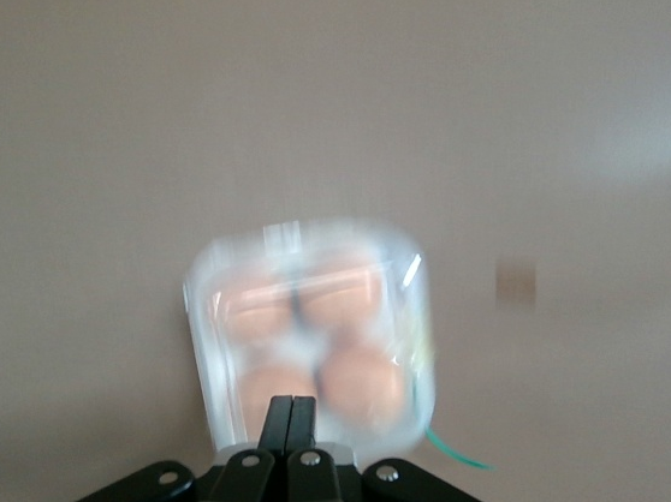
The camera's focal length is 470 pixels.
Taking the spot at 326,347 as the closer one, how much farther is the spot at 548,500 in cm? Answer in JSON. Answer: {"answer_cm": 4.7}
Estimate depth: the spot at 315,326. (in cm) Answer in JSON. Answer: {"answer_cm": 24.0}
depth of the spot at 64,314
(in cm) Answer in JSON. Answer: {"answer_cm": 22.8}
Please report the distance between the lens and the spot at 54,401. (in cm) Answer in JSON. Answer: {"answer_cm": 22.2}
Give me the depth of the spot at 292,222. (in cm) Answer in JSON. Answer: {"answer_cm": 26.6}
What distance is the spot at 465,438 from the camera at in cm? Answer in JSON. Answer: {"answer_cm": 27.8}
